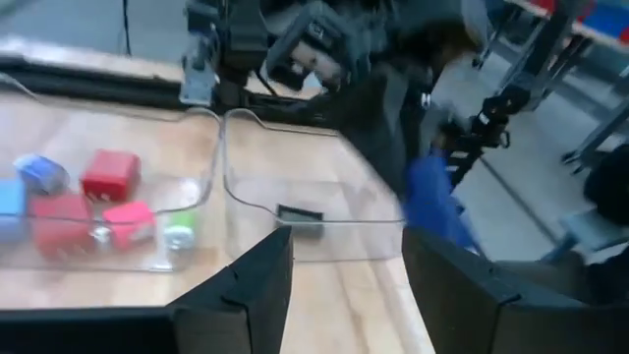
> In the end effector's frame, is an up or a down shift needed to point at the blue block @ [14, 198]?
Down
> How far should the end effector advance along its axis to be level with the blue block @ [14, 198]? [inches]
7.5 inches
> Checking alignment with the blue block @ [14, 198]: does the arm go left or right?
Left
